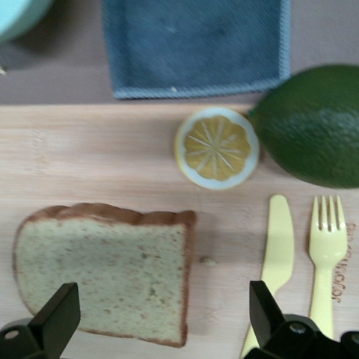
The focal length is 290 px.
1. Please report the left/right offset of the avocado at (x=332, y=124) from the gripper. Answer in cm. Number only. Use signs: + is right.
8
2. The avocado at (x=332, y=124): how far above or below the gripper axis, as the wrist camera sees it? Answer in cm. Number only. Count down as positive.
-9
